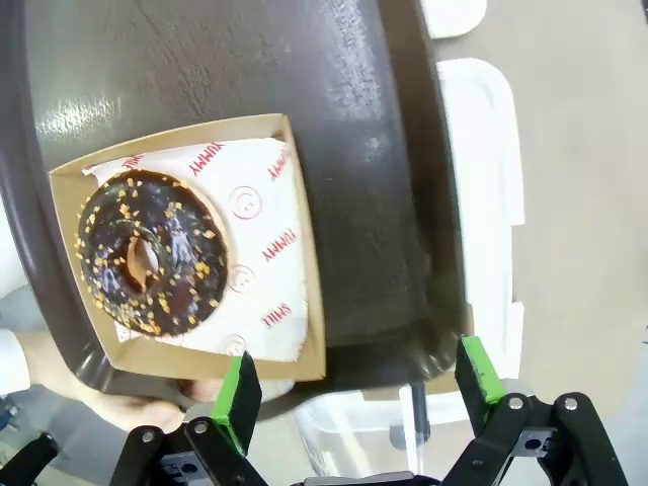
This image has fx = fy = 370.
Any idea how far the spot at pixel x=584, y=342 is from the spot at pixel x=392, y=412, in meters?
0.324
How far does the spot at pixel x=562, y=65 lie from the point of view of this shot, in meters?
0.343
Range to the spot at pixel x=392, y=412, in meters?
0.456
